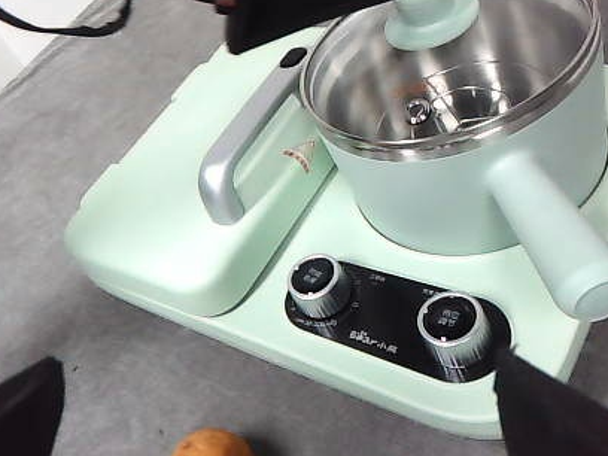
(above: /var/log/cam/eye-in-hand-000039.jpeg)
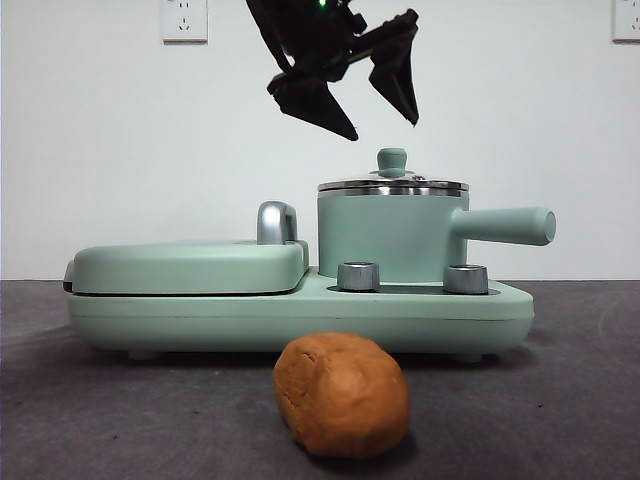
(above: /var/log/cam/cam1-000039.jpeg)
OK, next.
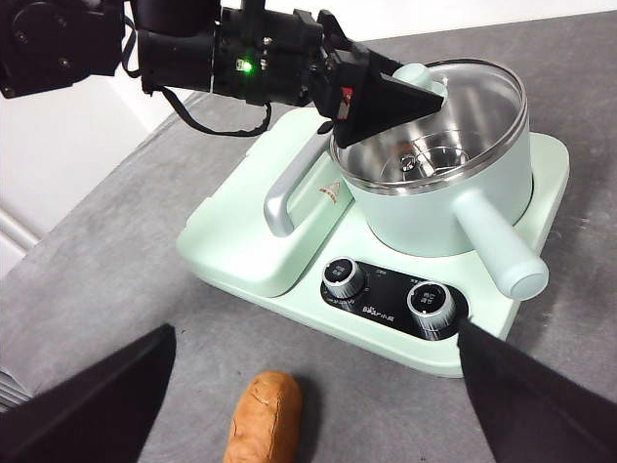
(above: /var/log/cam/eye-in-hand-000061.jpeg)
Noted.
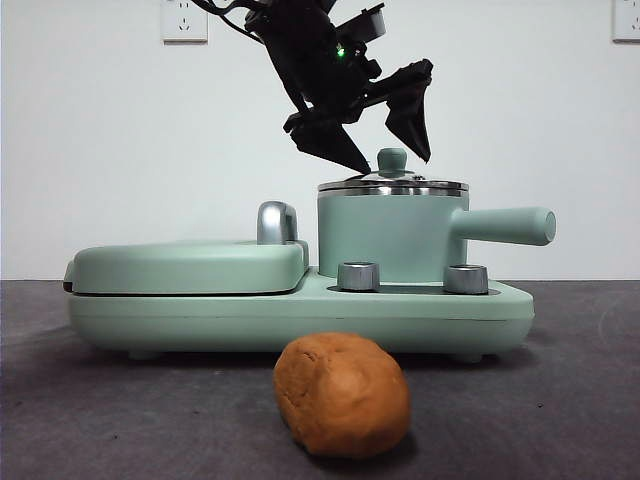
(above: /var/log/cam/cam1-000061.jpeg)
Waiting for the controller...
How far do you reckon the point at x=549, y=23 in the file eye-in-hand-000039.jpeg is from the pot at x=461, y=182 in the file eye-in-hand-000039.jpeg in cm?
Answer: 10.2 centimetres
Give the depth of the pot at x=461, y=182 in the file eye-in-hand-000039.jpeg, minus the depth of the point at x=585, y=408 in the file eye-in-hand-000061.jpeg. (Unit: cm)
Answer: 25.8 centimetres
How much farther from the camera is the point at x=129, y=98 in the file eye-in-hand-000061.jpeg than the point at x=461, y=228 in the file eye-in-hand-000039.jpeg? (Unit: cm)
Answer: 116.0 centimetres
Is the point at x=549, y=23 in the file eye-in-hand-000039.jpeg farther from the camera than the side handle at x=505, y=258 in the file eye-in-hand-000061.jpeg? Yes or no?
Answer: yes
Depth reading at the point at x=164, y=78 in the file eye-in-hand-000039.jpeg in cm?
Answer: 76.4 centimetres
